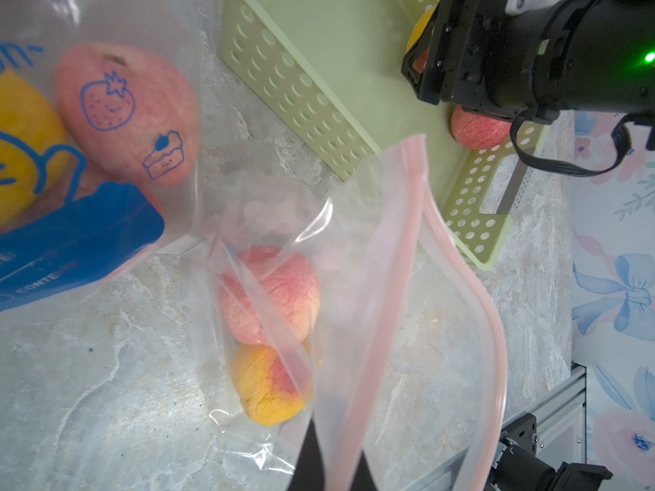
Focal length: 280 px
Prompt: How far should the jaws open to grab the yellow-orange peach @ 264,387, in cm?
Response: Looks like 3.5 centimetres.

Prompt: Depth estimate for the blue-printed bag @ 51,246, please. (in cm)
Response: Somewhere near 12.1 centimetres.

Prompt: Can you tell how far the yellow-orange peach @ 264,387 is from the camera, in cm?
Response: Somewhere near 17.4 centimetres.

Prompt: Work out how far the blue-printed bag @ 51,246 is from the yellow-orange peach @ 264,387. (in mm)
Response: Around 128 millimetres, point to point.

